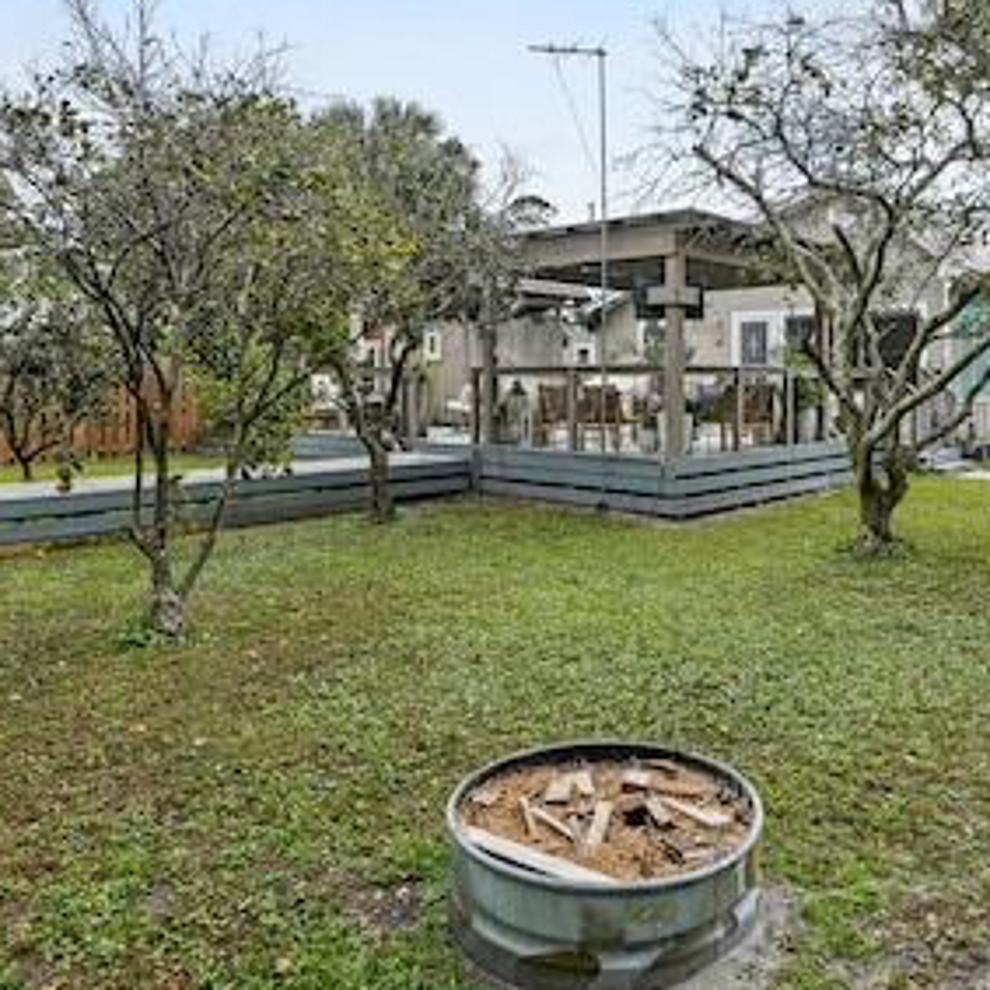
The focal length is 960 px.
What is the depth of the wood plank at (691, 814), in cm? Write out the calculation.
Edge pixels: (651, 802), (731, 824)
Real size ~ 21.8 cm
Size in pixels = sqrt((731 - 651)**2 + (824 - 802)**2) = 83 px
Distance from the camera = focal length * real size / size in pixels = 960 * 21.8 / 83 = 252.1 cm
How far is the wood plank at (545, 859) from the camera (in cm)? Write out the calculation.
Edge pixels: (458, 832), (607, 884)
Real size ~ 38.0 cm
Size in pixels = sqrt((607 - 458)**2 + (884 - 832)**2) = 158 px
Distance from the camera = focal length * real size / size in pixels = 960 * 38.0 / 158 = 230.9 cm
